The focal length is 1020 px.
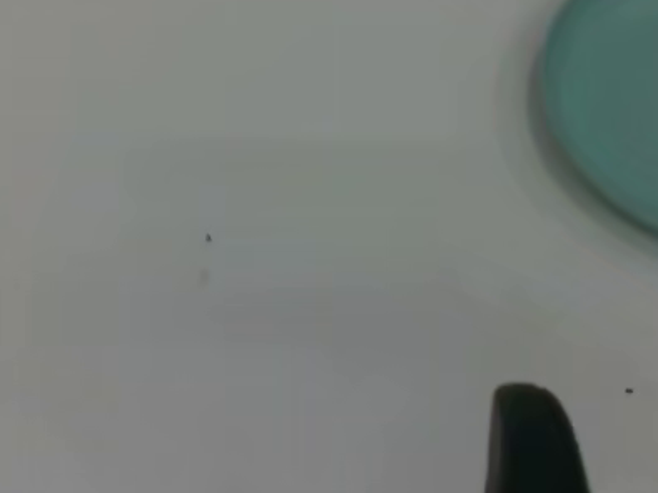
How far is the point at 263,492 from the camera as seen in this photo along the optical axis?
44.3cm

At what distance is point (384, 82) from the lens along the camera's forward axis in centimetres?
54.3

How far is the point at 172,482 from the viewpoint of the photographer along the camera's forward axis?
446 millimetres

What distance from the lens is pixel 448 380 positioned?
1.527 ft

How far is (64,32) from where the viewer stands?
0.562 meters

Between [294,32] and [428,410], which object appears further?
[294,32]

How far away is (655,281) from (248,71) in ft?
0.773

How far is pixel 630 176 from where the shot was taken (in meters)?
0.512

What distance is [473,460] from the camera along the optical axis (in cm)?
44.9

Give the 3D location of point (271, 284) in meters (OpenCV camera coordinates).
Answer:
(-0.028, 0.018, 0.489)

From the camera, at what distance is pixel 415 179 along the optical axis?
51.5 cm

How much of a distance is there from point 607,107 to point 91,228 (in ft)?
0.889

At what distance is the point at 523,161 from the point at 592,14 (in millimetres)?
100

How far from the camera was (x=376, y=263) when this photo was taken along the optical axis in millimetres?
493

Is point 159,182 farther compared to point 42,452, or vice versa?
point 159,182

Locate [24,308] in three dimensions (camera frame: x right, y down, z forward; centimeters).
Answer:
(-14.3, 2.9, 48.4)

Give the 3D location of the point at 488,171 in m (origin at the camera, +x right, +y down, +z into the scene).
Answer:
(0.081, -0.038, 0.517)

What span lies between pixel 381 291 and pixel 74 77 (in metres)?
0.205

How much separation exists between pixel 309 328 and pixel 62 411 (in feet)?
0.381

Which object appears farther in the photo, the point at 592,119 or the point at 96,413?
the point at 592,119

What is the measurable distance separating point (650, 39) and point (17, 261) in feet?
1.148
